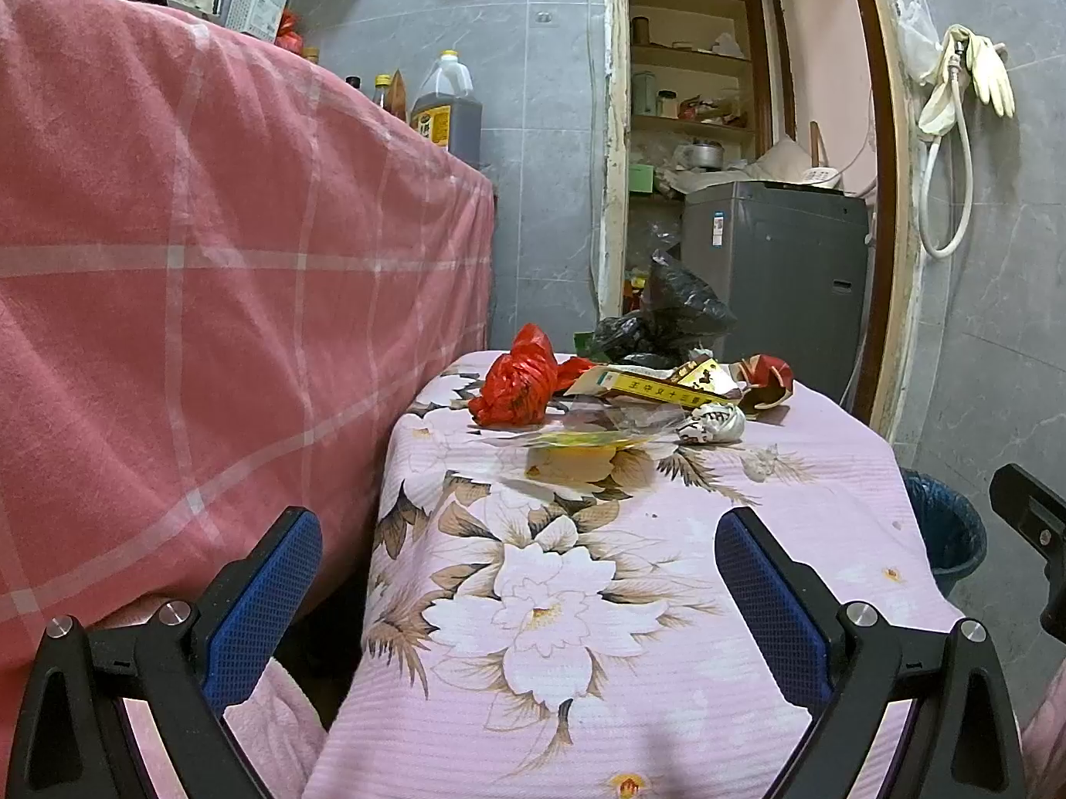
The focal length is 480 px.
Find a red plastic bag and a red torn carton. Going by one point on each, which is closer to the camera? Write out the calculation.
Red plastic bag: pixel (514, 388), depth ≈ 35.8 cm
Red torn carton: pixel (765, 381), depth ≈ 40.8 cm
Compare the depths: 35.8 < 40.8
Closer to the camera: red plastic bag
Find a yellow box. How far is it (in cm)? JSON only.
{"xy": [666, 386], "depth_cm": 35.1}
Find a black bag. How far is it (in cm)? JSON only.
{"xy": [666, 313], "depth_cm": 43.2}
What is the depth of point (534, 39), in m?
0.757
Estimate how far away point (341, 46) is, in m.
0.797
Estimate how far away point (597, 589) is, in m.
0.200
